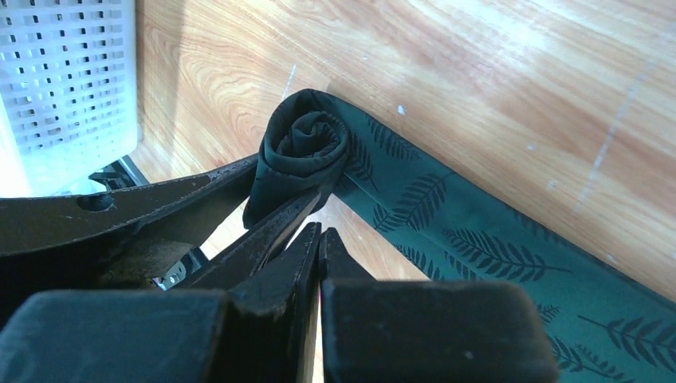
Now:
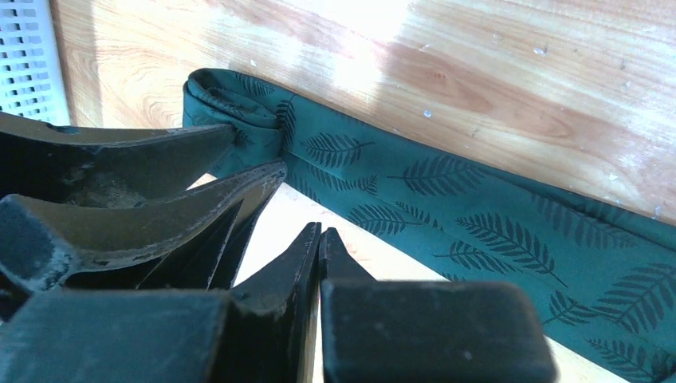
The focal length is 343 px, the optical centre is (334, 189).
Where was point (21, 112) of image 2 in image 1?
[92, 94]
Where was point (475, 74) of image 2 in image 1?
out of view
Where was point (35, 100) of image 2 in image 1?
[107, 81]
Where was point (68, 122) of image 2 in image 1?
[136, 104]
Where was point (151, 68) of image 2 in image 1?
[248, 74]
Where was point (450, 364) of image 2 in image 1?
on the gripper
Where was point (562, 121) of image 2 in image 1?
out of view
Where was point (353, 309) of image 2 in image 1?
on the gripper
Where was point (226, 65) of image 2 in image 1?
[357, 101]
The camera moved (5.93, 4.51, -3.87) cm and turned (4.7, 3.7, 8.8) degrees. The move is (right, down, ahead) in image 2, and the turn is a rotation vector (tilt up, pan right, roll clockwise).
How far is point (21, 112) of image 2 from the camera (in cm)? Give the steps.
Same point in image 1: (92, 94)
Lens distortion: small
With the camera's turn undone = (92, 94) rotated by (-4.7, -3.7, -8.8) degrees = (51, 160)
Parallax in y = 160 - 112 = 48 px
Pixels from centre = 160 - 189 = -29 px
Depth = (focal length · move down - pixels from centre · move ahead) / parallax = (343 · 4.51 - (-29) · (-3.87)) / 48 = (1546.93 - 112.23) / 48 = 1434.7 / 48 = 29.9 cm
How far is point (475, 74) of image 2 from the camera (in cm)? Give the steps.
Same point in image 1: out of view, so can't triangulate
Depth ≈ 13.0 cm
